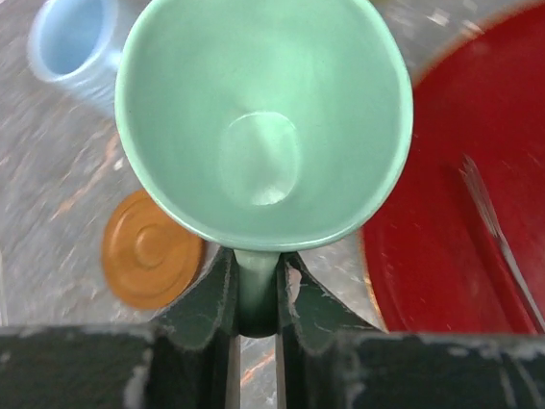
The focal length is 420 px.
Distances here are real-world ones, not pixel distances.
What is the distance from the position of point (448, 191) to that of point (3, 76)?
53.9cm

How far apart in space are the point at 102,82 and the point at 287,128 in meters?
0.23

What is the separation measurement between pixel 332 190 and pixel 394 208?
173 millimetres

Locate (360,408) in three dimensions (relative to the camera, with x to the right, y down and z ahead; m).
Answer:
(0.007, 0.016, 0.034)

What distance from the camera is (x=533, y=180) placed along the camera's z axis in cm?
27.1

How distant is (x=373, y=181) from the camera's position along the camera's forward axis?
0.12m

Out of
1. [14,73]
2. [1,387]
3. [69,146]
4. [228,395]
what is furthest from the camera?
[14,73]

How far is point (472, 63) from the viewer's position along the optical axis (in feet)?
0.97

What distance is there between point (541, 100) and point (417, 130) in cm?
8.0

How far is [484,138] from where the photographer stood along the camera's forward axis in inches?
11.29

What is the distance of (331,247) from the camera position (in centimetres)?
31.6

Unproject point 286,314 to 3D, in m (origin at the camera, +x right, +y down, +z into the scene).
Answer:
(0.003, 0.022, 0.086)

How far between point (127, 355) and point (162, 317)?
51mm

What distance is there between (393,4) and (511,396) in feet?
1.18

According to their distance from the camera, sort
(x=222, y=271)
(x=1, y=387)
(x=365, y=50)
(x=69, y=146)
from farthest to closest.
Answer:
(x=69, y=146) → (x=365, y=50) → (x=222, y=271) → (x=1, y=387)

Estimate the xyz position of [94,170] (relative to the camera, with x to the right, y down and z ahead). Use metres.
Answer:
(-0.184, -0.035, 0.424)

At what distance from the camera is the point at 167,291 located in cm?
35.6

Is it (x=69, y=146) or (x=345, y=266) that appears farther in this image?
(x=69, y=146)

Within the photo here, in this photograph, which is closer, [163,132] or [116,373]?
[116,373]

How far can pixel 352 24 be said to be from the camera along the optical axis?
5.20 inches

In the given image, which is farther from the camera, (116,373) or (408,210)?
(408,210)

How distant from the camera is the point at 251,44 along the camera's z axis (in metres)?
0.15

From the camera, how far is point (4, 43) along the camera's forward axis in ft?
1.73
